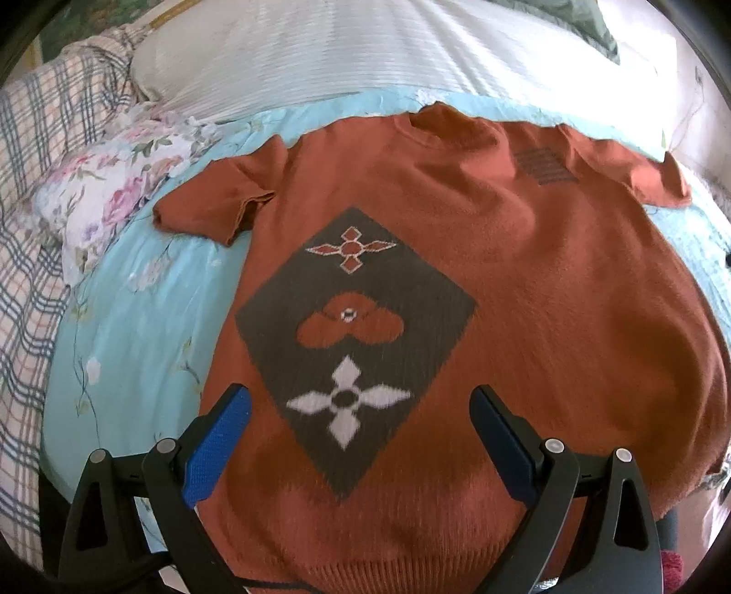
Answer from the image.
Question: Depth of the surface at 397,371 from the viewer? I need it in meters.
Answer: Somewhere near 0.165 meters.

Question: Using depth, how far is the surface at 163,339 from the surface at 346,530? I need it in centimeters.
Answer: I get 21.4 centimeters.

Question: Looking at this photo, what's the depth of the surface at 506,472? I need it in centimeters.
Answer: Its depth is about 7.2 centimeters.

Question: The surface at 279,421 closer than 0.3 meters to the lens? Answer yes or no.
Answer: Yes.

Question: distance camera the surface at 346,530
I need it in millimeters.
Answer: It's 109 millimeters away.

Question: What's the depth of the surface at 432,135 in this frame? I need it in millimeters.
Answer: 348 millimeters, roughly.

